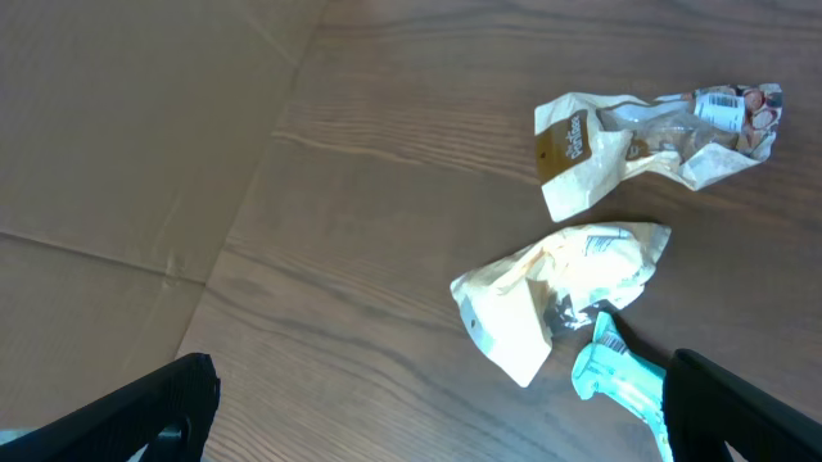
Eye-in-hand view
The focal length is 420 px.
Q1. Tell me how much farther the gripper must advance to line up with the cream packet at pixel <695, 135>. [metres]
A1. about 0.301 metres

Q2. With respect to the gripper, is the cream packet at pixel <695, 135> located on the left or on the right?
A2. right

